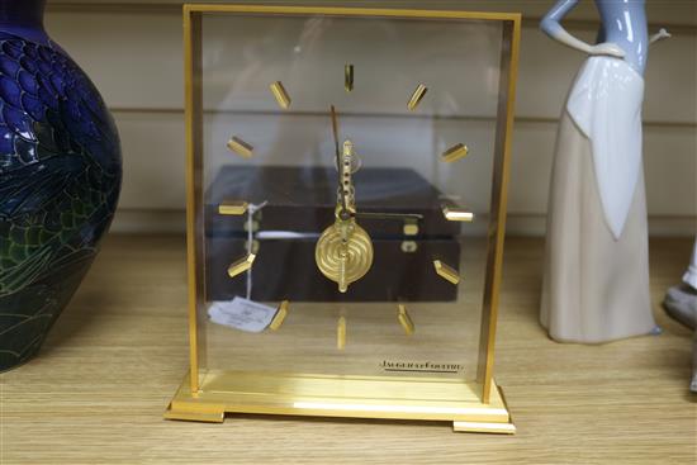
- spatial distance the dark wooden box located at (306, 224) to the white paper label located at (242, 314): 0.073 meters
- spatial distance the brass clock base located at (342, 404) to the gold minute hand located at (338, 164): 0.122 meters
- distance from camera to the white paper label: 0.546 meters
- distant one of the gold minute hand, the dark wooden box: the dark wooden box
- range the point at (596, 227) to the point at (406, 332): 0.122 meters
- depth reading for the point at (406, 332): 0.527 meters
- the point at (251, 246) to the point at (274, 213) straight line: 0.025 meters
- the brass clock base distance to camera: 0.486 meters
